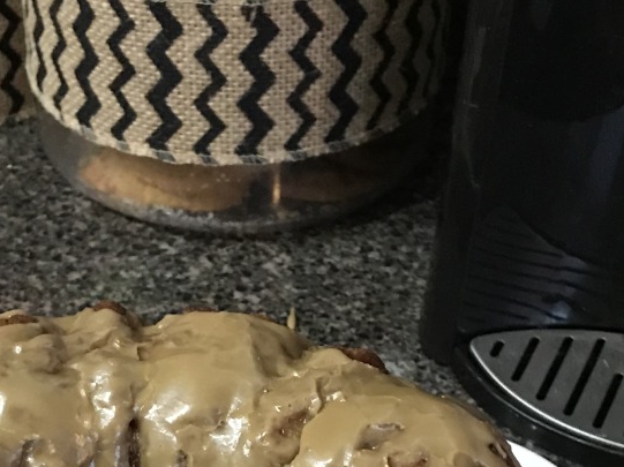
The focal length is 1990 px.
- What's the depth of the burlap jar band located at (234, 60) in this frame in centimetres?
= 70
